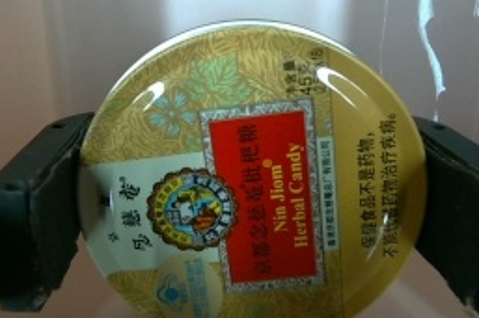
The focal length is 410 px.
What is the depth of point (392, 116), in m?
0.067
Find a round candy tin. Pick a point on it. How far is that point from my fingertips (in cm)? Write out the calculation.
Where the fingertips would meet: at (236, 134), depth ≈ 11.2 cm
Round candy tin: at (252, 190), depth ≈ 6.8 cm
Ahead = object depth - fingertip depth = 6.8 - 11.2 = -4.4 cm
Right of the fingertips ≈ -0.1 cm
Down from the fingertips ≈ 0.7 cm
Total distance = sqrt(ahead^2 + right^2 + down^2) = sqrt((-4.4)^2 + (-0.1)^2 + 0.7^2) = 4.5 cm
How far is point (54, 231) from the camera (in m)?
0.067
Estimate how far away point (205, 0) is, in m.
0.124
